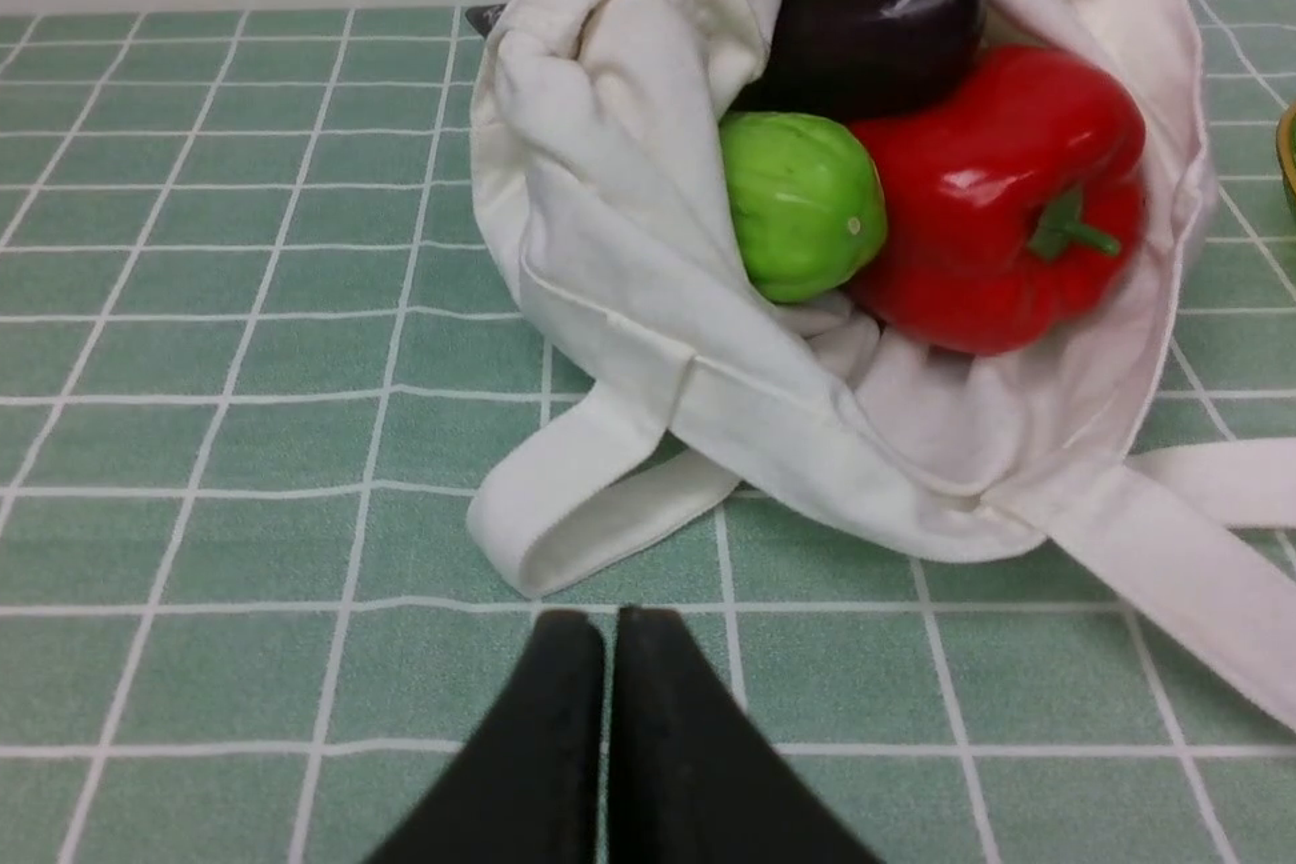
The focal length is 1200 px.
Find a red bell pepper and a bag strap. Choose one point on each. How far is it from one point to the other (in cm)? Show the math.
Red bell pepper: pixel (1007, 162), depth ≈ 31.0 cm
Bag strap: pixel (1119, 512), depth ≈ 27.0 cm
Gap across the image ≈ 8.7 cm
Depth gap = 31.0 - 27.0 = 4.0 cm
Straight-line distance = sqrt(gap across the image^2 + depth gap^2) = sqrt(8.7^2 + 4.0^2) = 9.6 cm
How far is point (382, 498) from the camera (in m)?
0.32
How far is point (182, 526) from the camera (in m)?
0.31
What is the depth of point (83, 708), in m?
0.27
